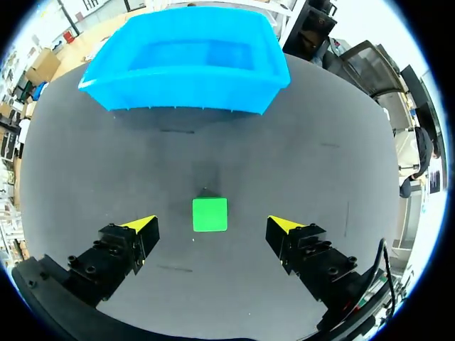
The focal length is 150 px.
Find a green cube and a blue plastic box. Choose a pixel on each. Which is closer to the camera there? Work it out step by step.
Green cube: at (209, 209), depth ≈ 12.1 cm
Blue plastic box: at (200, 57), depth ≈ 18.1 cm
Compare the depths: 12.1 < 18.1
Closer to the camera: green cube
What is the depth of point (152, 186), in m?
0.15
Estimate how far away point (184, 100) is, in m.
0.15
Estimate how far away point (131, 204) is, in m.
0.14
